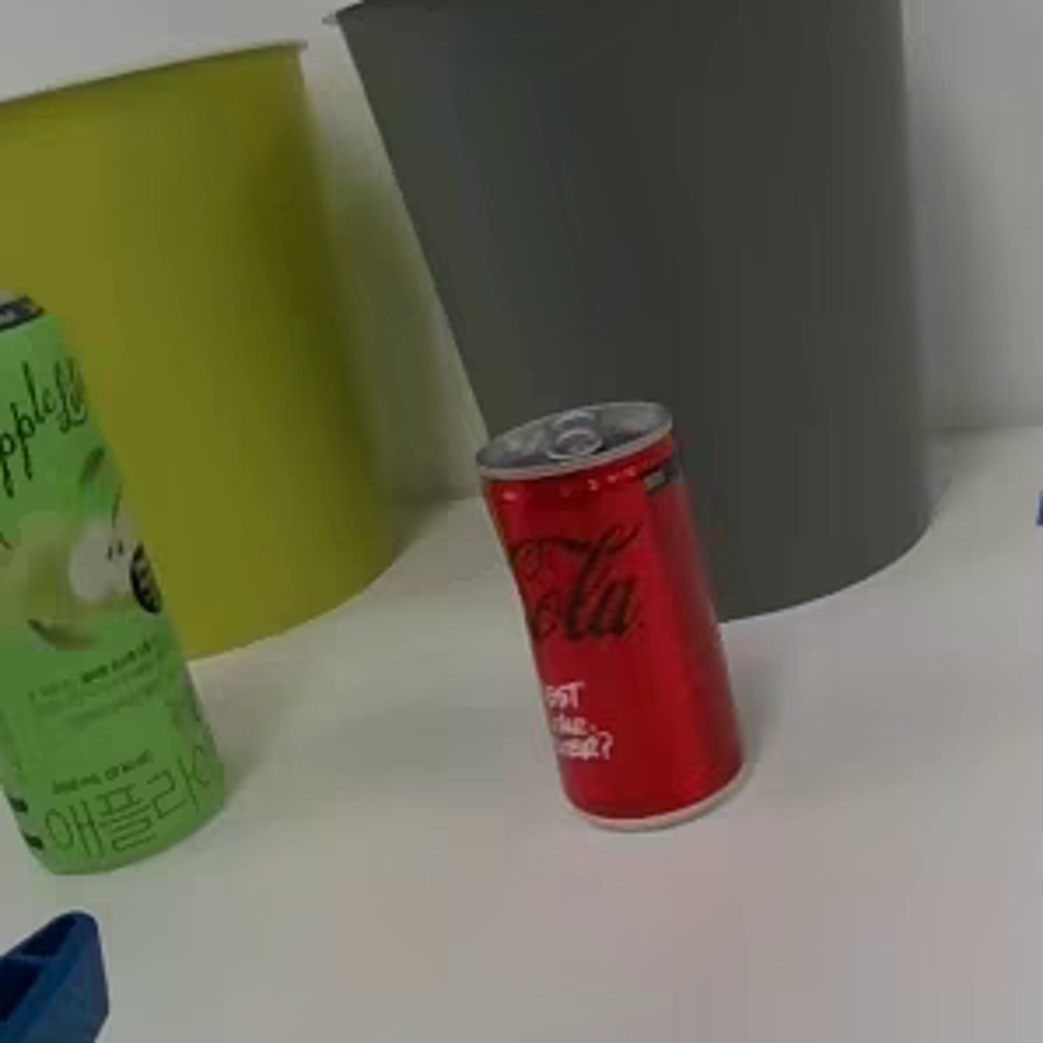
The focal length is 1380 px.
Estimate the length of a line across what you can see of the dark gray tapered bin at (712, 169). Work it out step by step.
Actual size ≈ 16.3 cm
Edges: (453, 325), (906, 218)
Apparent size = √((906 - 453)² + (325 - 218)²) = 465 px
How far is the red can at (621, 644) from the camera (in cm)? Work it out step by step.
Actual size ≈ 11.4 cm
Edges: (567, 411), (664, 823)
Apparent size = √((664 - 567)² + (823 - 411)²) = 423 px
Depth = focal length × actual size / apparent size = 1380 × 11.4 / 423 = 37.2 cm
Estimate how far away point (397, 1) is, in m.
0.424
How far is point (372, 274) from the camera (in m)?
0.667
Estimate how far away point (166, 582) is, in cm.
56.3
